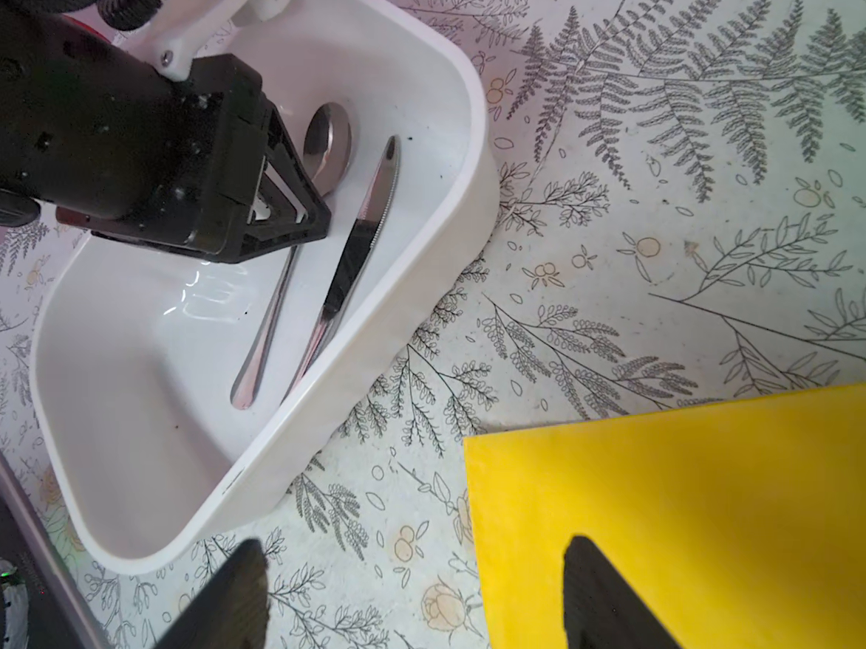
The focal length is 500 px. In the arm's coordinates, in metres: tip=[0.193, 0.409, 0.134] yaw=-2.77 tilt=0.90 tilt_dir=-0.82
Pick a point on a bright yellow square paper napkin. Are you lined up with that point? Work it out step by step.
Bright yellow square paper napkin: at (789, 506)
Spot straight below the gripper: (535, 522)
Offset right in the picture ≈ 0.084 m
Offset up in the picture ≈ 0.006 m
Picture right, in the arm's axes = (cos(yaw), sin(yaw)) = (cos(-2.77), sin(-2.77)) = (-0.932, -0.363)
Picture up, in the arm's axes = (-sin(yaw), cos(yaw)) = (0.363, -0.932)
Move = offset right × picture right + offset up × picture up = 0.084 × (-0.932, -0.363) + 0.006 × (0.363, -0.932) = (-0.076, -0.036) m
Target = tip + move = (0.193, 0.409) + (-0.076, -0.036) = (0.117, 0.373) m
Distance to move = √((-0.076)² + (-0.036)²) = 0.084 m
Lined up (within 0.02 m)? 0.084 ≥ 0.02, so no
